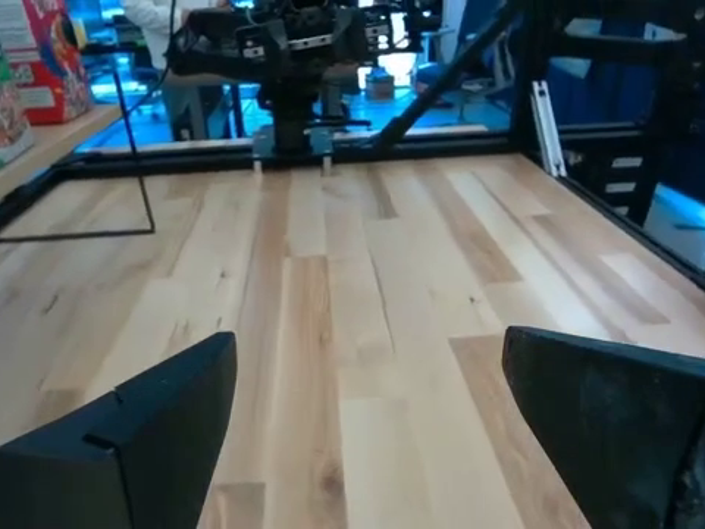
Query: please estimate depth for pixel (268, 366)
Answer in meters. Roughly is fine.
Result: 0.35 m.
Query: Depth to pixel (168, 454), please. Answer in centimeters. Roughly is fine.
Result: Depth: 7 cm.
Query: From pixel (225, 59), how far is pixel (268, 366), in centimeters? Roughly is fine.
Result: I'd say 39 cm.
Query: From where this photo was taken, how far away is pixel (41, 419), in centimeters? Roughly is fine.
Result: Around 30 cm.
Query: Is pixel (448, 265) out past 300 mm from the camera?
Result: yes
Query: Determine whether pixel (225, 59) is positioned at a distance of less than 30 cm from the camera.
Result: no
